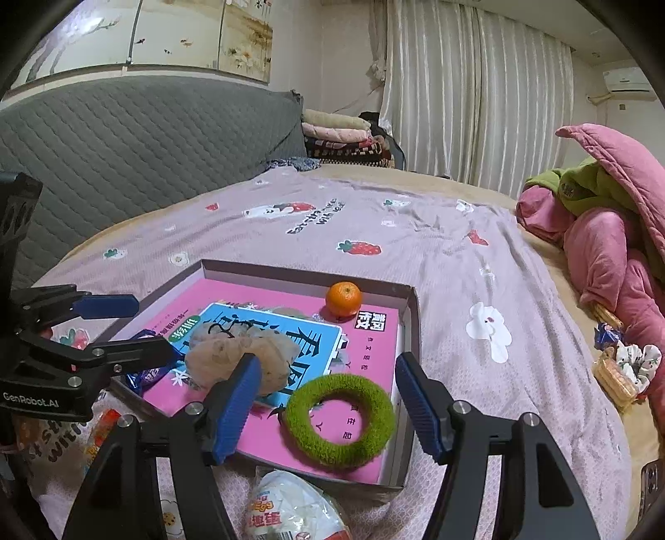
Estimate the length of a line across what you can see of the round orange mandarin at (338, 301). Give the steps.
True span ≈ 3.9 cm
Endpoints: (325, 301), (362, 301)
Apparent span = 362 - 325 = 37 px
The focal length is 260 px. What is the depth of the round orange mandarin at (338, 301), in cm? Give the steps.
Depth = focal length · true span / apparent span = 260 · 3.9 / 37 = 27.4 cm
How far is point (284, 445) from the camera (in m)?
0.149
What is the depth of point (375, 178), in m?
1.078
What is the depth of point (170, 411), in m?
0.161
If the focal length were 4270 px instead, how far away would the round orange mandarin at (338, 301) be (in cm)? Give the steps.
Depth = focal length · true span / apparent span = 4270 · 3.9 / 37 = 450.1 cm
